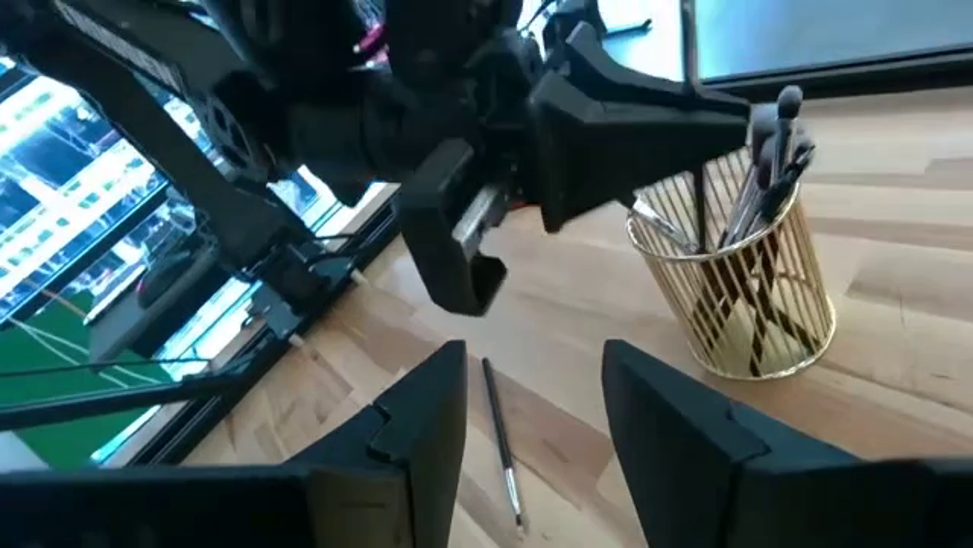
**you're the gripper. is the small cup at pixel (742, 282) less than 27 cm from your fingertips? Reply YES or NO.**
YES

**Determine the lateral and vertical displacement of the end effector required to align it with the loose brush at pixel (502, 442) in the gripper's own frame. [centimeters] Positive means right and up.**
-0.7, -16.3

**How far in the gripper's pointing direction does the loose brush at pixel (502, 442) lie beyond the fingertips? [centimeters]**
17.2

